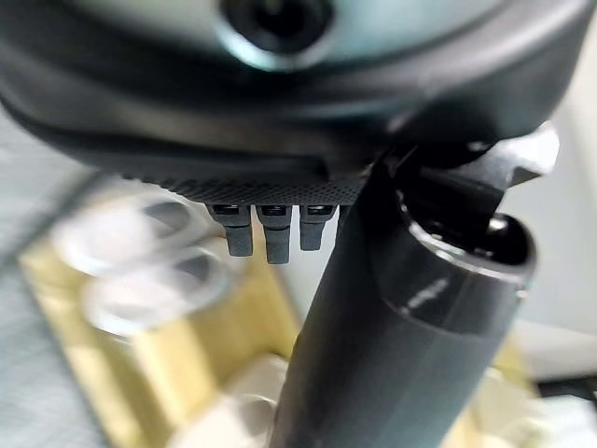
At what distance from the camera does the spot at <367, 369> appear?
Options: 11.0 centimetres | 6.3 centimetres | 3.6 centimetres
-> 6.3 centimetres
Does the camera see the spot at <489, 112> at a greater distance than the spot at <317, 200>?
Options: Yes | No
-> No
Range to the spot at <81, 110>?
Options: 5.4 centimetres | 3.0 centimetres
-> 5.4 centimetres
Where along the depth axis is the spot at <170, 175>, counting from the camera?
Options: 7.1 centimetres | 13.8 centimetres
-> 7.1 centimetres
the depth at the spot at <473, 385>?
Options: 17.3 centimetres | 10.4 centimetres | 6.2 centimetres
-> 6.2 centimetres
